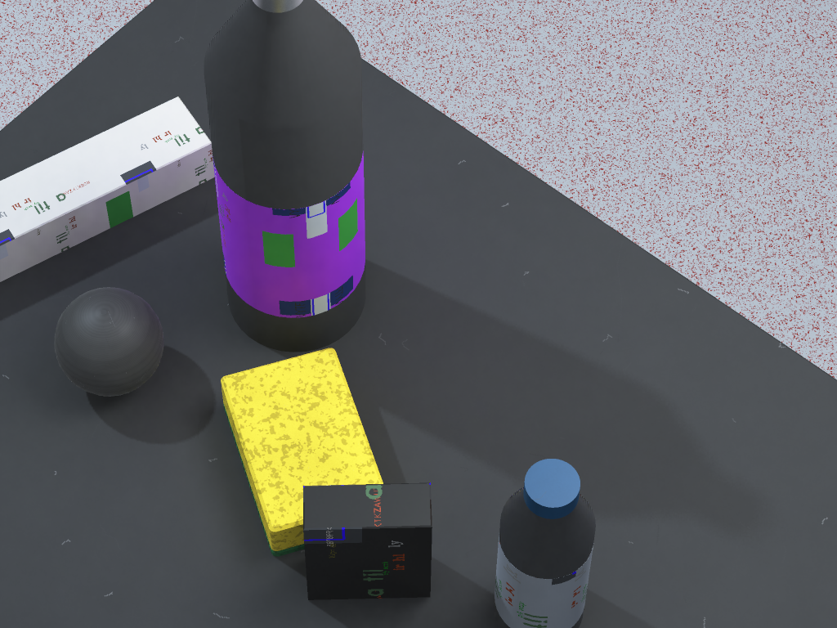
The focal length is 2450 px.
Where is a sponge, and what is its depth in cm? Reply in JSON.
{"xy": [296, 438], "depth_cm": 146.2}
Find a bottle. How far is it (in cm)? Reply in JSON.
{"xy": [544, 550], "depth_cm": 133.1}
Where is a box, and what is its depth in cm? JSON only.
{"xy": [368, 540], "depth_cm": 138.1}
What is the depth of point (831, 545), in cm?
146.4
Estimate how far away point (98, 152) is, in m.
1.57
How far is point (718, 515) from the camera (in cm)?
147.5
